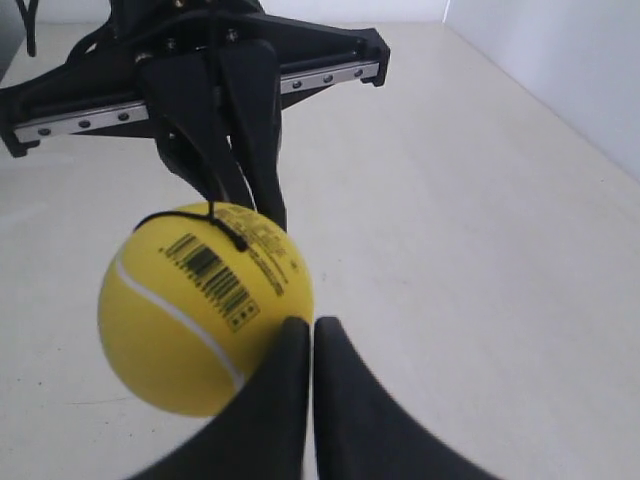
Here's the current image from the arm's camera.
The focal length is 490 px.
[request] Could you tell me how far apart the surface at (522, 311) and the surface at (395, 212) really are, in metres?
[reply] 0.141 m
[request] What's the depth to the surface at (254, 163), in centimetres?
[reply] 17.5 cm
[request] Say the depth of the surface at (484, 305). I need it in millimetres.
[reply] 376 mm
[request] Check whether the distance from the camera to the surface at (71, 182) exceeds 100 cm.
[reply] no
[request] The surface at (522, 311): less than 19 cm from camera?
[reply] no
